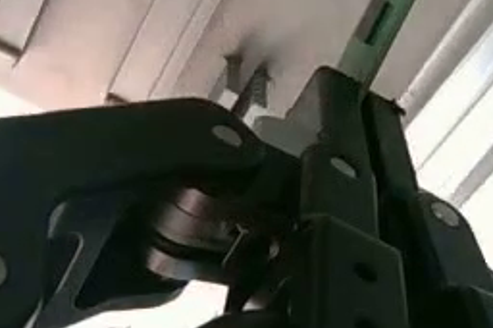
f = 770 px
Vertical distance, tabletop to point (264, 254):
150mm
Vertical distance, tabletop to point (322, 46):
0mm
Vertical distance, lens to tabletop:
241mm
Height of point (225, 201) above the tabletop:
149mm
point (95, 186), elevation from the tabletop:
162mm
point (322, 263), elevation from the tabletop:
168mm
